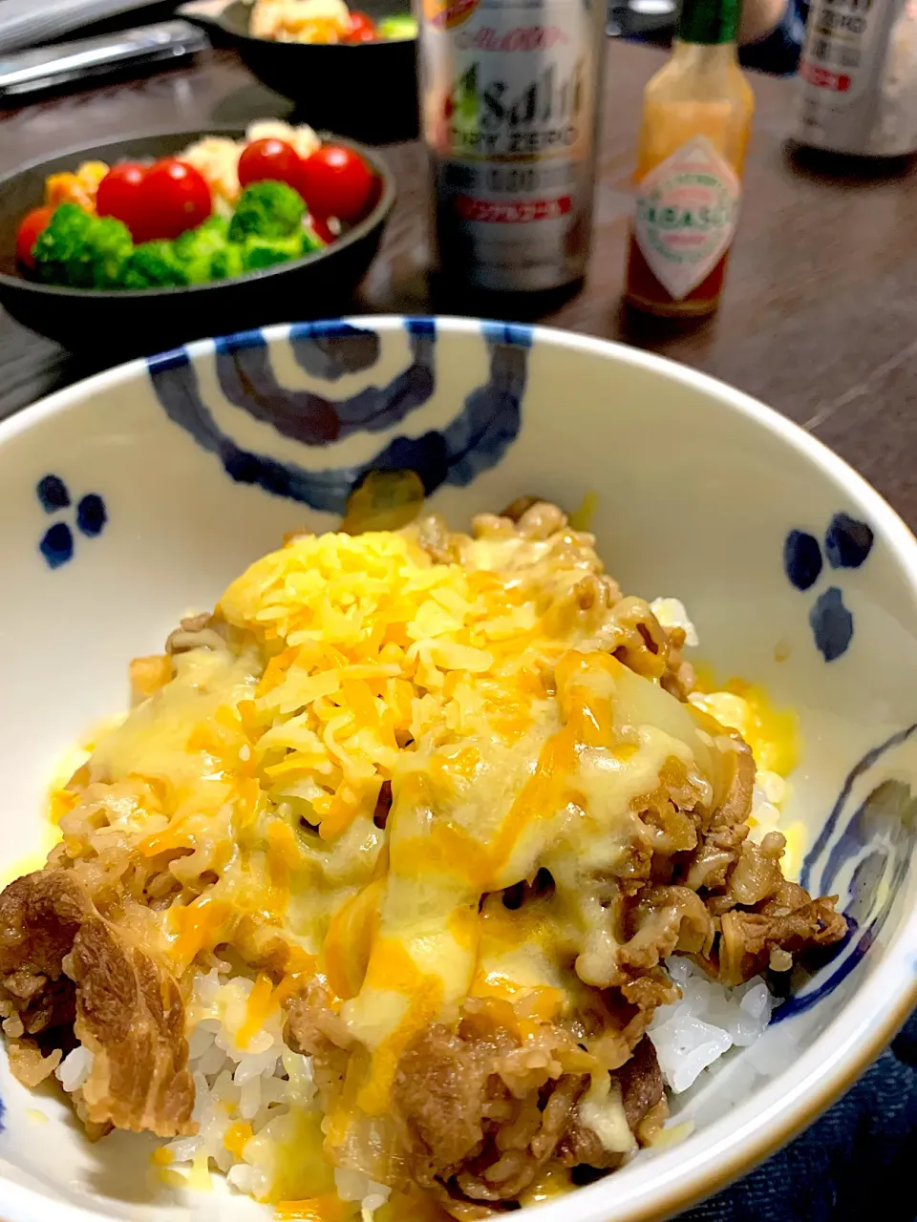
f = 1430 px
The physical width of the cherry tomato seen at 336,183 comes out to 27mm.
